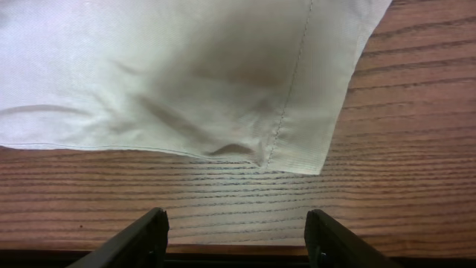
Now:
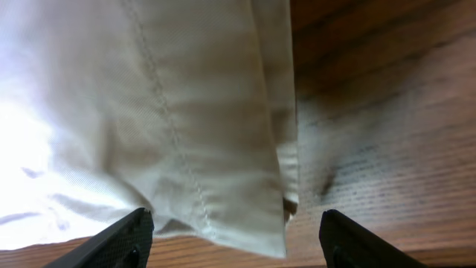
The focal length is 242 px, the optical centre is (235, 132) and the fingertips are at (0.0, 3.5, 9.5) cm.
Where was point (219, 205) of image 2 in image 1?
[290, 129]
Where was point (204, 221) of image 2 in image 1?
[273, 139]
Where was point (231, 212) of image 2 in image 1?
[296, 136]
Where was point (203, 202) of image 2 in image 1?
[280, 125]
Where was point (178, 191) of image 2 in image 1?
[268, 112]
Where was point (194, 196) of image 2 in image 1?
[276, 119]
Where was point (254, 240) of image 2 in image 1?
[305, 156]
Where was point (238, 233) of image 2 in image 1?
[295, 150]
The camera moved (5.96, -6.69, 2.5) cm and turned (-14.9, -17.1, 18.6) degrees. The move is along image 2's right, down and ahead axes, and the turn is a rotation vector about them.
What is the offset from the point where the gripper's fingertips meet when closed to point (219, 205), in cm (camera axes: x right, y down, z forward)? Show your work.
Match in image 1: (290, 129)
Lens distortion: small
With the camera's turn undone = (290, 129) rotated by (14.9, 17.1, -18.6) degrees = (362, 26)
Disparity in y = 26 - 205 = -179 px
Pixels from centre = 26 - 132 = -106 px
Depth = (focal length · move down - pixels from centre · move ahead) / disparity = (242 · (-6.69) - (-106) · 2.5) / (-179) = (-1618.98 - (-265)) / (-179) = -1353.98 / (-179) = 7.6 cm
Right of the camera = (x - centre x) · depth / focal length = (219 - 235) · 7.6 / 242 = -0.5 cm
Down from the camera = (y - centre y) · depth / focal length = (205 - 132) · 7.6 / 242 = 2.3 cm
Offset = (right, down, depth) - fingertips = (-0.5, 2.3, 7.6) - (0.0, 3.5, 9.5) = (-0.5, -1.2, -1.9) cm
Would closing now pinch that exact spot? no
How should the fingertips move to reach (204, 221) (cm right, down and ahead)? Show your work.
Match in image 1: (273, 139)
Lens distortion: small
With the camera's turn undone = (273, 139) rotated by (14.9, 17.1, -18.6) degrees = (344, 46)
Disparity in y = 46 - 221 = -175 px
Pixels from centre = 46 - 132 = -86 px
Depth = (focal length · move down - pixels from centre · move ahead) / disparity = (242 · (-6.69) - (-86) · 2.5) / (-175) = (-1618.98 - (-215)) / (-175) = -1403.98 / (-175) = 8.0 cm
Right of the camera = (x - centre x) · depth / focal length = (204 - 235) · 8.0 / 242 = -1.0 cm
Down from the camera = (y - centre y) · depth / focal length = (221 - 132) · 8.0 / 242 = 2.9 cm
Offset = (right, down, depth) - fingertips = (-1.0, 2.9, 8.0) - (0.0, 3.5, 9.5) = (-1.0, -0.6, -1.5) cm
Would closing now pinch that exact spot? maybe
